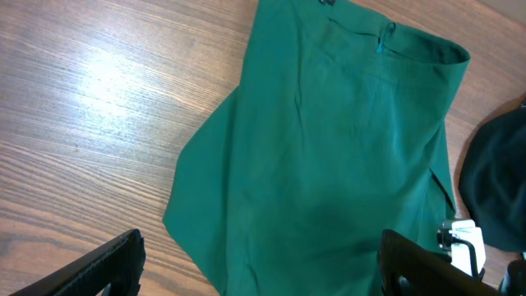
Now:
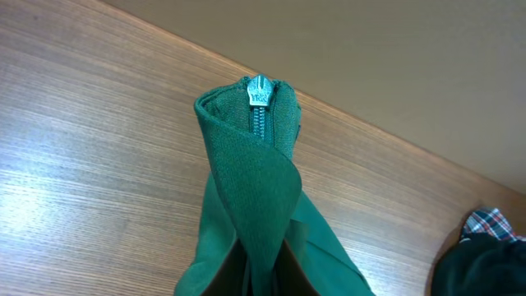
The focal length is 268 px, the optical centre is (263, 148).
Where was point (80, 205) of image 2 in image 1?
[158, 23]
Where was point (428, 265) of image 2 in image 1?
[472, 126]
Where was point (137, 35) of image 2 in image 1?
out of view
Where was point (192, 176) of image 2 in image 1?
[245, 10]
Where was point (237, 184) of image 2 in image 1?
moved
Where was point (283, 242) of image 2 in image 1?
on the gripper
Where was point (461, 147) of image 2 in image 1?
out of view
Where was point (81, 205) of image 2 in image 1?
[158, 23]
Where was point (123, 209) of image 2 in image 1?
[190, 30]
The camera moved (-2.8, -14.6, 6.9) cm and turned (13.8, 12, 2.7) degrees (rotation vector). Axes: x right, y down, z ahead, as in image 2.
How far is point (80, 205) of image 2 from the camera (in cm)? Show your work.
In image 1: (158, 23)
Lens distortion: small
With the camera's turn undone = (158, 23) rotated by (-13.8, -12, -2.7) degrees = (94, 92)
Parallax in y = 92 - 205 = -113 px
Pixels from centre = 92 - 148 = -56 px
Depth = (focal length * move down - pixels from centre * move ahead) / parallax = (268 * (-14.6) - (-56) * 6.9) / (-113) = (-3912.8 - (-386.4)) / (-113) = -3526.4 / (-113) = 31.2 cm
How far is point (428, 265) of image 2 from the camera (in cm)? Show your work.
In image 1: (472, 126)
Lens distortion: small
With the camera's turn undone = (472, 126) rotated by (-13.8, -12, -2.7) degrees = (394, 182)
Parallax in y = 182 - 265 = -83 px
Pixels from centre = 182 - 148 = 34 px
Depth = (focal length * move down - pixels from centre * move ahead) / parallax = (268 * (-14.6) - 34 * 6.9) / (-83) = (-3912.8 - 234.6) / (-83) = -4147.4 / (-83) = 50.0 cm
